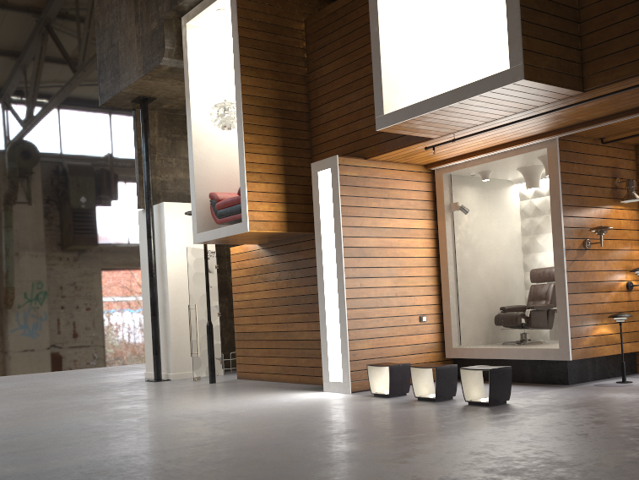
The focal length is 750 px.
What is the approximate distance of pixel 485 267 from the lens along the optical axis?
11.1 metres

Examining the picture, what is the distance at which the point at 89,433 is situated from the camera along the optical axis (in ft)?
23.4

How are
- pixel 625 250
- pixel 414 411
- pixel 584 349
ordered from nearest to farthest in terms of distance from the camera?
pixel 414 411 < pixel 584 349 < pixel 625 250

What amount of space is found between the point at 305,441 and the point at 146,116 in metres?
8.97

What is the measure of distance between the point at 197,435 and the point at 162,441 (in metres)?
0.36

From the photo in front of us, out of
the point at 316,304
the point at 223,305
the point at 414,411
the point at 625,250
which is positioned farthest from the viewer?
the point at 223,305

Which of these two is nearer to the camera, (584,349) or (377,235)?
(584,349)

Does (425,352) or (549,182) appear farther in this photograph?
(425,352)

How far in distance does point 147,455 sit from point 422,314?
551cm

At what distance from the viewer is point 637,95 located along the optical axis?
25.6ft

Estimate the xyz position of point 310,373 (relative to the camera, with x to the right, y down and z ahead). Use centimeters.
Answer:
(-14, 199, 1101)

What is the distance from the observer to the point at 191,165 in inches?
456

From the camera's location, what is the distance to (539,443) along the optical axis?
18.1ft

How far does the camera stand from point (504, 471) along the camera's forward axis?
4.64 metres

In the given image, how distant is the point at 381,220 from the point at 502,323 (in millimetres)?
2311

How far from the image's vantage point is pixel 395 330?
33.1 feet

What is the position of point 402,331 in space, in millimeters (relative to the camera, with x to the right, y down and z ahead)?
(1128, 1251, 10174)

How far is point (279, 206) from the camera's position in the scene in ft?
34.8

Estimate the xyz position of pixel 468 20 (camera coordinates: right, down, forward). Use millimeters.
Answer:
(1815, -2670, 9481)

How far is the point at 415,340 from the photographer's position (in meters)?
10.3

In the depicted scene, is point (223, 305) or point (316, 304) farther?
point (223, 305)

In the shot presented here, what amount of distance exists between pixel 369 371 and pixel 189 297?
457cm

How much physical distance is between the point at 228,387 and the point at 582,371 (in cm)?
508
